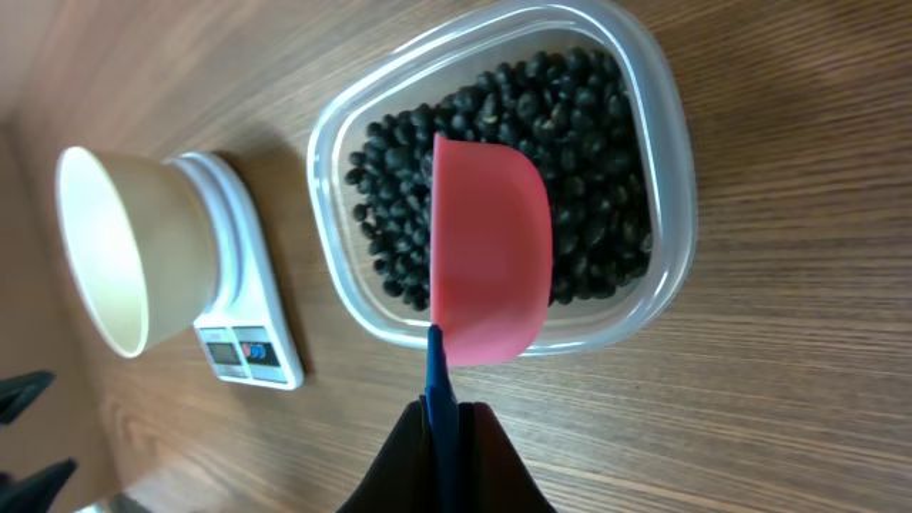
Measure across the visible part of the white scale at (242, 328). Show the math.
Real span ≈ 21.7 cm
Edges: (191, 152), (259, 385)
Apparent span = √((259 - 191)² + (385 - 152)²) = 243 px
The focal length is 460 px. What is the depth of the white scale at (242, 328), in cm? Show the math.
Depth = focal length · real span / apparent span = 460 · 21.7 / 243 = 41.1 cm
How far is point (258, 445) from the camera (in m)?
0.504
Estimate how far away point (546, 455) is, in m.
0.264
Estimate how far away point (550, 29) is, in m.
0.148
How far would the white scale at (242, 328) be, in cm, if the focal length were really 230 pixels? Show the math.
Depth = focal length · real span / apparent span = 230 · 21.7 / 243 = 20.5 cm
